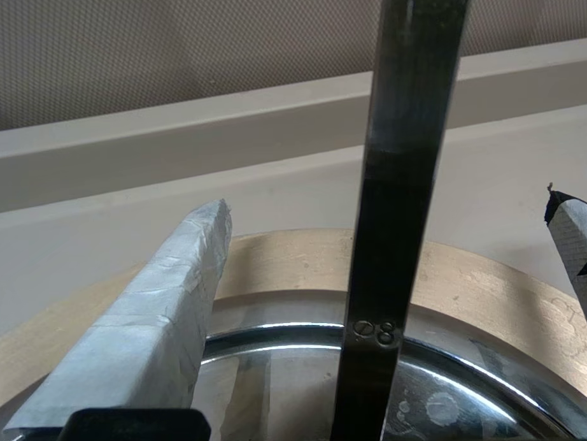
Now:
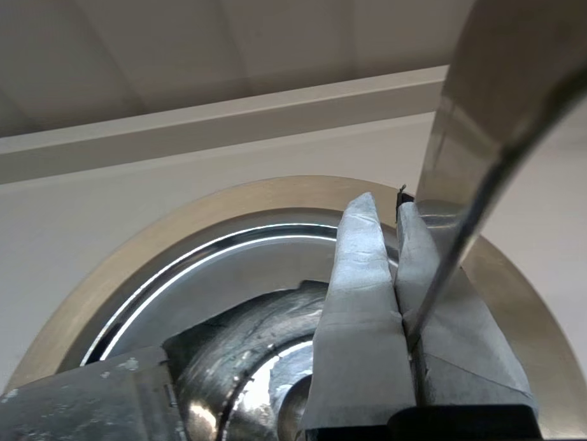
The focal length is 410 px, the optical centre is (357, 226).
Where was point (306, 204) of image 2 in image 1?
[295, 281]
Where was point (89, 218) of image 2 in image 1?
out of view
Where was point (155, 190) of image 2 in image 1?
[18, 266]
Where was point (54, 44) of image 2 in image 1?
out of view
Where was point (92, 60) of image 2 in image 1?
out of view
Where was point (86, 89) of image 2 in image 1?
out of view
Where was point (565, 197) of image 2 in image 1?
out of view
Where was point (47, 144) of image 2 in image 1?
out of view
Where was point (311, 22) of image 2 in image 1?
out of view
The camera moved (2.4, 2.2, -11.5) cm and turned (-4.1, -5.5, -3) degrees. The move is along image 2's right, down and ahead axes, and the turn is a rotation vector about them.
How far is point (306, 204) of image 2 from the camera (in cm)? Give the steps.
Same point in image 1: (295, 281)
Lens distortion: small
With the camera's turn undone = (295, 281) rotated by (4.1, 5.5, 3) degrees = (333, 249)
Parallax in y = 249 - 204 = 45 px
Pixels from centre = 249 - 226 = 23 px
Depth = (focal length * move down - pixels from centre * move ahead) / parallax = (410 * 2.2 - 23 * (-11.5)) / 45 = (902 - (-264.5)) / 45 = 1166.5 / 45 = 25.9 cm
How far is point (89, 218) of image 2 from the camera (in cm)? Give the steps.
Same point in image 1: out of view, so can't triangulate
Depth by eye ~ 28.1 cm
